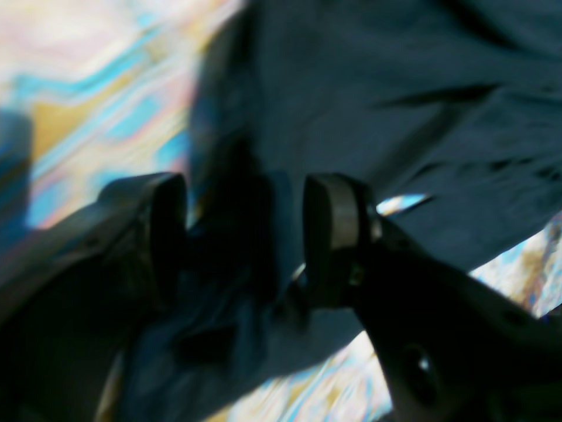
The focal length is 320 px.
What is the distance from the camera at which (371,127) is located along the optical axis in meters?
0.151

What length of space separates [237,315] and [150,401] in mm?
44

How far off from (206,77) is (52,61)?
4.5cm

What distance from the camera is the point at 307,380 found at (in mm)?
181

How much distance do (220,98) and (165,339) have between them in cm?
8.8

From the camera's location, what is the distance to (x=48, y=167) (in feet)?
0.283

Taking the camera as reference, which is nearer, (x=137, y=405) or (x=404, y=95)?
(x=137, y=405)

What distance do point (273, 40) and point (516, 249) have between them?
349 millimetres

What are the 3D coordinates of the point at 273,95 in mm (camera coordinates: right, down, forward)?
(-3, -42, 116)

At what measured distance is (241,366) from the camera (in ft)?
0.436

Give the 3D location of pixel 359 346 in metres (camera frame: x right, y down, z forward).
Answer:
(0.048, 0.084, 0.202)

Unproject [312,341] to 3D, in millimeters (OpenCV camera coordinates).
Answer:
(15, 64, 157)

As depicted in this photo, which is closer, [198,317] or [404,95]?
[198,317]

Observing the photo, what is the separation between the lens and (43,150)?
8.5 cm

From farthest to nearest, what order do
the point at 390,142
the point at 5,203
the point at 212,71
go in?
the point at 390,142 > the point at 212,71 > the point at 5,203

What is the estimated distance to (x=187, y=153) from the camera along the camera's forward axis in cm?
11.0

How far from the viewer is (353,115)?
144mm

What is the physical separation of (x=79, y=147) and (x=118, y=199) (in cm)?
1.9

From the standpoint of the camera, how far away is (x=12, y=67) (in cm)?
7.7

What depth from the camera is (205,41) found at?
10.4 centimetres

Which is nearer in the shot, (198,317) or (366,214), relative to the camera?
(366,214)

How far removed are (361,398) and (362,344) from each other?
4.6 centimetres

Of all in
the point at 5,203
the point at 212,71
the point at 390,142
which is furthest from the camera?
the point at 390,142
